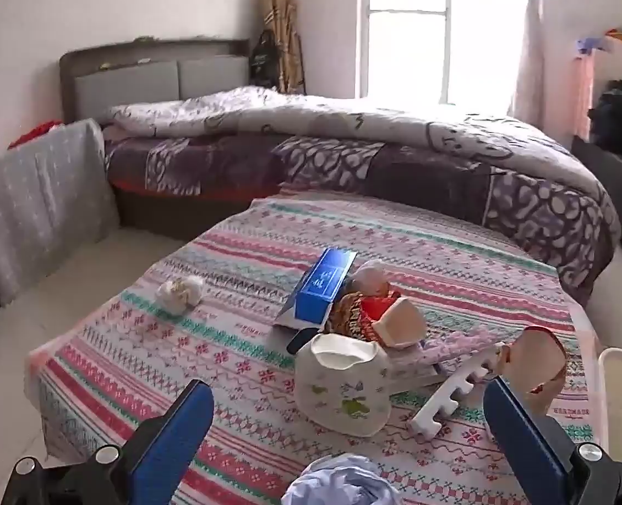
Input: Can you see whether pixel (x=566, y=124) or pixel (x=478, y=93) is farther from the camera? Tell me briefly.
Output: I'd go with pixel (x=478, y=93).
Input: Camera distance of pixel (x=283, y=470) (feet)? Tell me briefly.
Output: Estimated at 0.8 ft.
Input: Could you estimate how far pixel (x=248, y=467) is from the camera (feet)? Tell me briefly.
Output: I'd estimate 0.8 ft.
